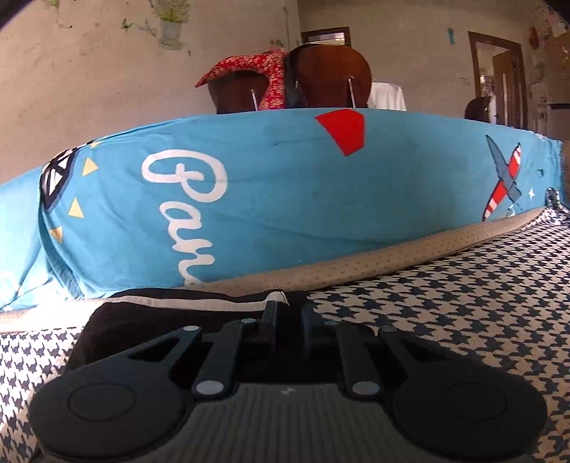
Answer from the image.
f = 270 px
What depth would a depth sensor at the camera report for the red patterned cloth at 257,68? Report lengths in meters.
around 0.868m
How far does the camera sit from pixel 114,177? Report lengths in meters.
around 0.216m
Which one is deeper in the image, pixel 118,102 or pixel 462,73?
pixel 462,73
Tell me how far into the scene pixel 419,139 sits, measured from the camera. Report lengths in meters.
around 0.281m
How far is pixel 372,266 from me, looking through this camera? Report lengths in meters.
around 0.257m
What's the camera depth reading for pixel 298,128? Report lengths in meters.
around 0.252m
